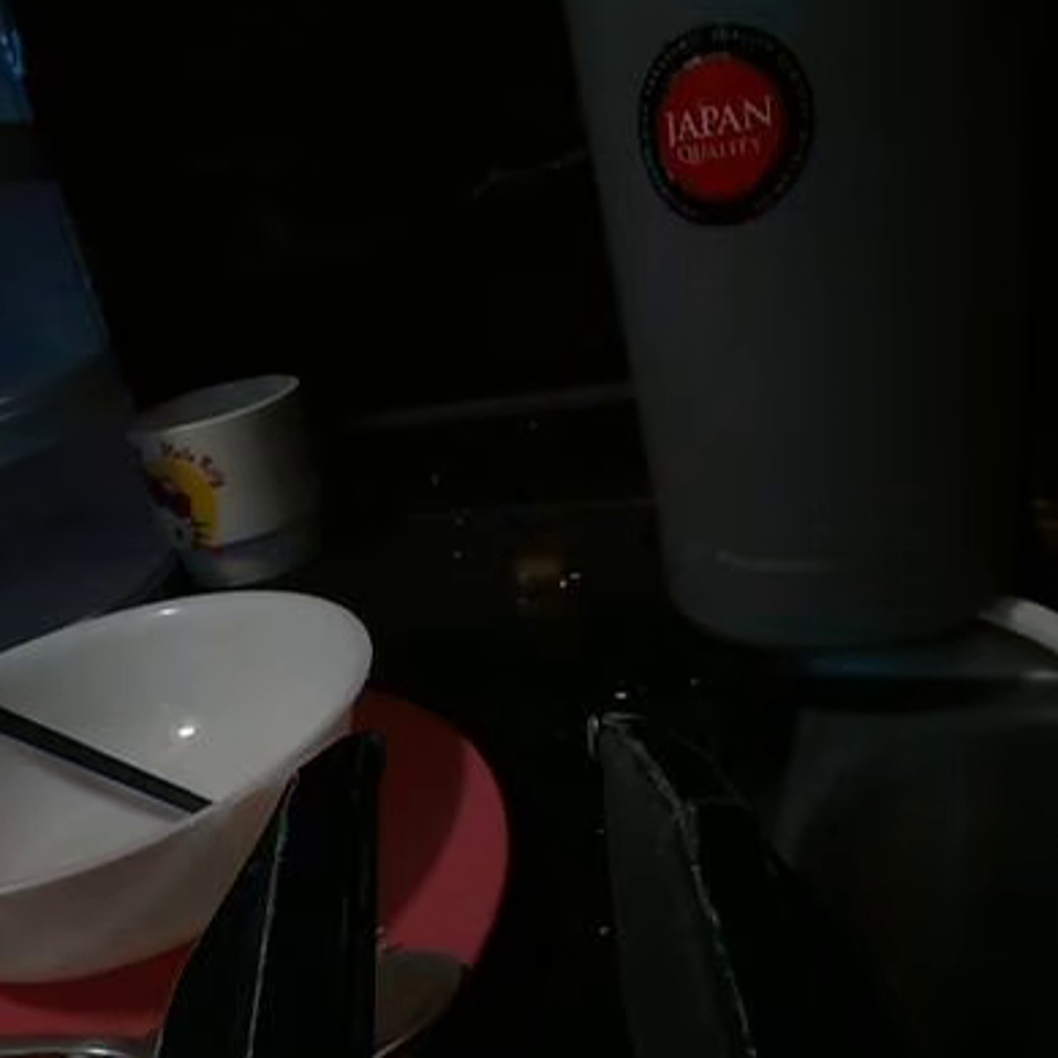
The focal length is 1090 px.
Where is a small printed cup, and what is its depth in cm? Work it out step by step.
Position in the image: (224, 450)
Edges: (157, 502), (310, 466)
Apparent size = sqrt((310 - 157)**2 + (502 - 466)**2) = 157 px
True size ~ 7.2 cm
Depth = focal length * true size / apparent size = 1090 * 7.2 / 157 = 50.0 cm
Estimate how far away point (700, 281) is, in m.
0.30
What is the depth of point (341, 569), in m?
0.50
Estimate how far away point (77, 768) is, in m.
0.32
